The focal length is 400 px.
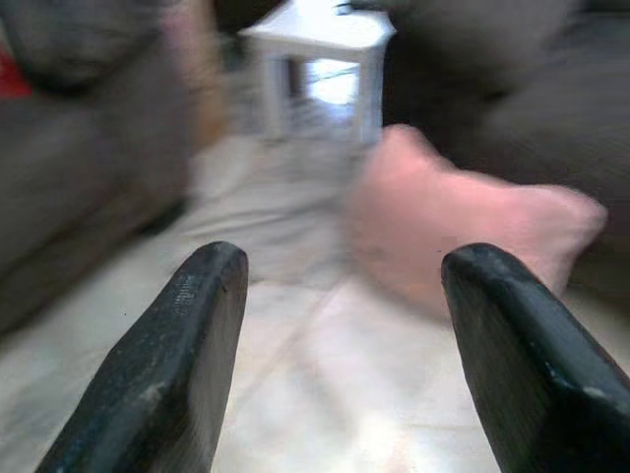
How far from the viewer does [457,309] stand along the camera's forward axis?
9.4 centimetres

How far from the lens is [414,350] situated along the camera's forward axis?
774 millimetres

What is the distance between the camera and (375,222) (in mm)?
766

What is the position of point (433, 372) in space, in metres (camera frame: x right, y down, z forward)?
(0.216, 0.257, 0.743)

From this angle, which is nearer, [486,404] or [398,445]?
[486,404]

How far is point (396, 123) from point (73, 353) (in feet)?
2.530

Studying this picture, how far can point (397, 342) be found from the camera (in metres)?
0.785

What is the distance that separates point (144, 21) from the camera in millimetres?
696

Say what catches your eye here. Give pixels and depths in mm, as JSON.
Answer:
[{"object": "pillow", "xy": [463, 232], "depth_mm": 672}]

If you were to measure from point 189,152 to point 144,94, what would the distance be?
6.27 inches

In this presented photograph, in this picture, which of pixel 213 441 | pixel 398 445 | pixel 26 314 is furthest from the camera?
pixel 26 314

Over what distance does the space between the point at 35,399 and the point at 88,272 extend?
0.268m

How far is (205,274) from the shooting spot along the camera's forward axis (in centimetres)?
7.8

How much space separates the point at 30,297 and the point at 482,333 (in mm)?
884

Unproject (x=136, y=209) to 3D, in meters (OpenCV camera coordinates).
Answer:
(-0.383, -0.053, 0.849)

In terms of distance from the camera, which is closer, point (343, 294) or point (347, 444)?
point (347, 444)

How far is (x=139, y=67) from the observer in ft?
2.470

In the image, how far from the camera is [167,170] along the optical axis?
87.0cm
